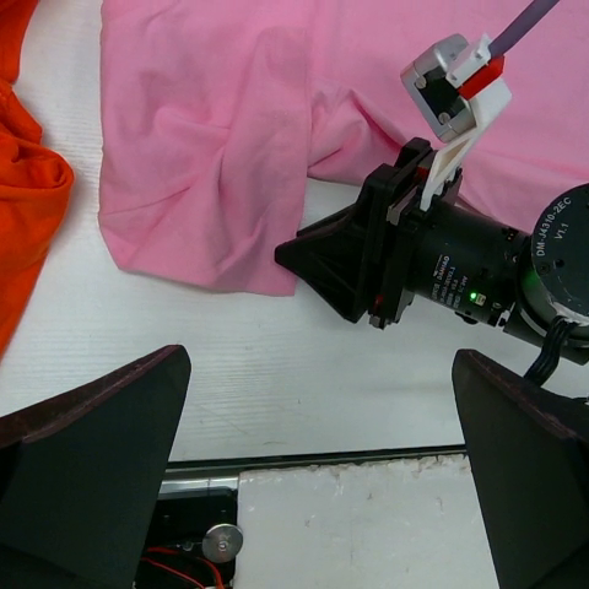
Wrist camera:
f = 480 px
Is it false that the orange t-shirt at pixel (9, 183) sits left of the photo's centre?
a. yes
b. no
b.

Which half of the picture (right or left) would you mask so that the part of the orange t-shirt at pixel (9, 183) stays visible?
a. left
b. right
b.

